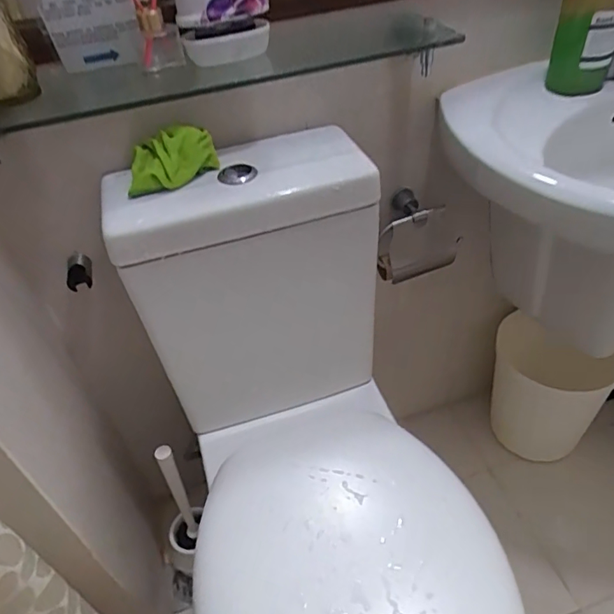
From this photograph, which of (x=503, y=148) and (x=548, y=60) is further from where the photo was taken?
(x=503, y=148)

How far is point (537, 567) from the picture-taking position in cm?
97.5

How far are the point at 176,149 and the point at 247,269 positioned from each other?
16.7 centimetres

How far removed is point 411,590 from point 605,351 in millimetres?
566

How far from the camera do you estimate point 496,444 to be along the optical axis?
125.1 cm

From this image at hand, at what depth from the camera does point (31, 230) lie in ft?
2.315

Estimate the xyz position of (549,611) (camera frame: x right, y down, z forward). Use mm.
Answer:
(438, 549, 920)

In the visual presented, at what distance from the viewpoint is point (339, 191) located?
1.897ft

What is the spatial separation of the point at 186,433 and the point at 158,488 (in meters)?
0.232

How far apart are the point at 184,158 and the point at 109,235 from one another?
4.83 inches

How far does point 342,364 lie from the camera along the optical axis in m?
0.817

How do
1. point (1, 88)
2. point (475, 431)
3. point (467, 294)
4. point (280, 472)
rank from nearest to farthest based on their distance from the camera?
point (1, 88) → point (280, 472) → point (467, 294) → point (475, 431)

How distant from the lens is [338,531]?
0.621 m

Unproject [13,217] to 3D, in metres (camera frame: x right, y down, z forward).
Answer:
(-0.402, -0.123, 0.698)

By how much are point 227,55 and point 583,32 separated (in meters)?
0.444

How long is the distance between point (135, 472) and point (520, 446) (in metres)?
0.822

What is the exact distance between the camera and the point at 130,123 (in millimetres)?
608

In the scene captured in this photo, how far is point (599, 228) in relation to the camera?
54.1 cm

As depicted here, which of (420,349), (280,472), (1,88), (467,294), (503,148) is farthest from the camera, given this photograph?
(420,349)

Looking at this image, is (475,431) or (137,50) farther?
(475,431)

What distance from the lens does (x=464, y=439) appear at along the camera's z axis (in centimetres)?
128.4

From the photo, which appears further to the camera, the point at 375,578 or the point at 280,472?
the point at 280,472

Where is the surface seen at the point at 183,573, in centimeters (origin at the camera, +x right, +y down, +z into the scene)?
(-24.9, 53.5, 102.3)
